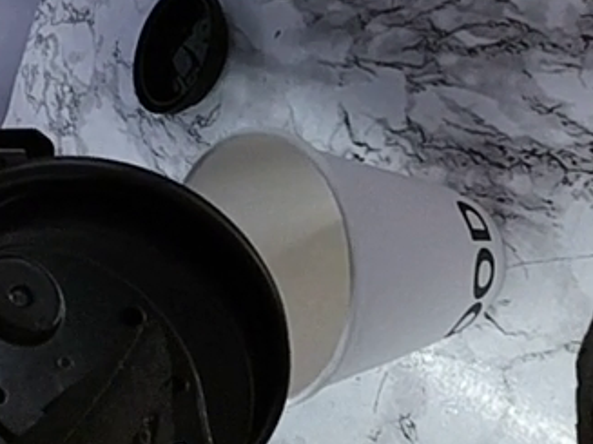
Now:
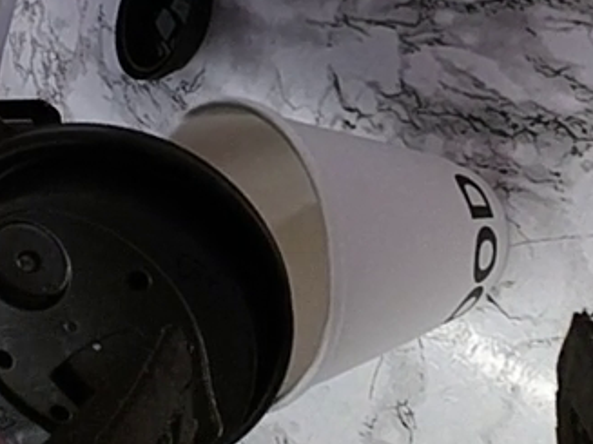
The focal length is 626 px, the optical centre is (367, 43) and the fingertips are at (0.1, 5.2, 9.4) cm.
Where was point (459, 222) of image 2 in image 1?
[461, 243]
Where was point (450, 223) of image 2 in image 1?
[453, 245]
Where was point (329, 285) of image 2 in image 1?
[344, 300]
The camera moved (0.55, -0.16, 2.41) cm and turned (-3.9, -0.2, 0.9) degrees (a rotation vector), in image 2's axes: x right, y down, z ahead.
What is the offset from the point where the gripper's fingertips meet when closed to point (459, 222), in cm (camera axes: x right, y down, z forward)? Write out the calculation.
Same point in image 1: (461, 243)
Lens distortion: too large to triangulate
Estimated depth ≈ 18.9 cm
Right of the camera ≈ 2.9 cm
Down from the camera ≈ 5.6 cm
Offset = (right, down, depth) − fingertips = (2.9, 5.6, 18.9) − (0.1, 5.2, 9.4) = (2.8, 0.4, 9.5) cm
Would the fingertips close on that exact spot? no
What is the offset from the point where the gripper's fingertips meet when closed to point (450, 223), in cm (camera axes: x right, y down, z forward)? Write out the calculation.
Same point in image 1: (453, 245)
Lens distortion: small
Corrected for the turn = (453, 245) rotated by (3.9, 0.2, -0.9) degrees = (456, 198)
Parallax in y = 198 − 223 = -25 px
Pixels from centre = 198 − 43 = 155 px
Depth = (focal length × move down − pixels from centre × move ahead) ÷ parallax = (626 × (-0.16) − 155 × 2.41) ÷ (-25) = (-100.16 − 373.55) ÷ (-25) = -473.71 ÷ (-25) = 18.9 cm
Right of the camera ≈ 2.6 cm
Down from the camera ≈ 5.7 cm
Offset = (right, down, depth) − fingertips = (2.6, 5.7, 18.9) − (0.1, 5.2, 9.4) = (2.5, 0.5, 9.5) cm
Would the fingertips close on that exact spot? no
